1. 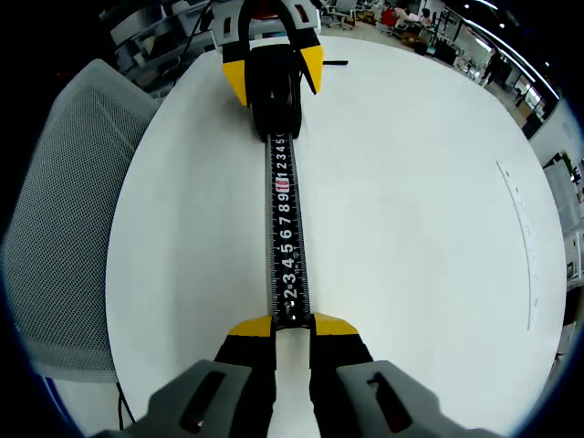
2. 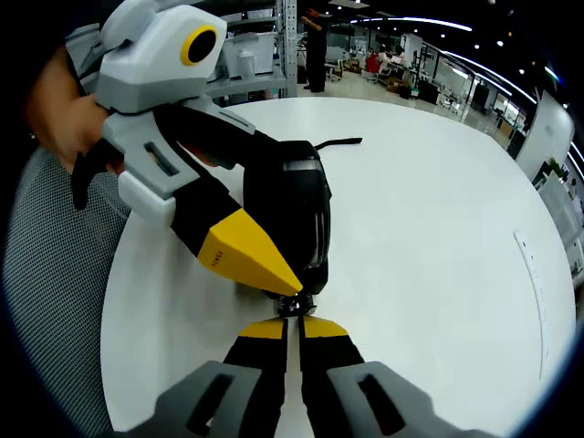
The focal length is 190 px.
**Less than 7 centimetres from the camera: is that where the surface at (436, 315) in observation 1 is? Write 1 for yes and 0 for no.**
0

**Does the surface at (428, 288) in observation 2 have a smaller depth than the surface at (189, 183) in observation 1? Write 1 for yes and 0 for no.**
1

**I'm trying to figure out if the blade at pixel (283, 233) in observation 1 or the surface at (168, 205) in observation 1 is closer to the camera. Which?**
blade at pixel (283, 233) in observation 1

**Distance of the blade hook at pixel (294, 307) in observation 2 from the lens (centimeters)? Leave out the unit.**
11.0

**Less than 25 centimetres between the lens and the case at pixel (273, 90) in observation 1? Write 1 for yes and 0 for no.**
1

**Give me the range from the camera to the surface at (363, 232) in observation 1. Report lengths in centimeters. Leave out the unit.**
14.5

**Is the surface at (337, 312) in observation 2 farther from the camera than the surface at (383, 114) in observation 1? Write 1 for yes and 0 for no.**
0

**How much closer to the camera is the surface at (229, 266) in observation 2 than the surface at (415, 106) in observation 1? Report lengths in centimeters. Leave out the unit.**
12.4

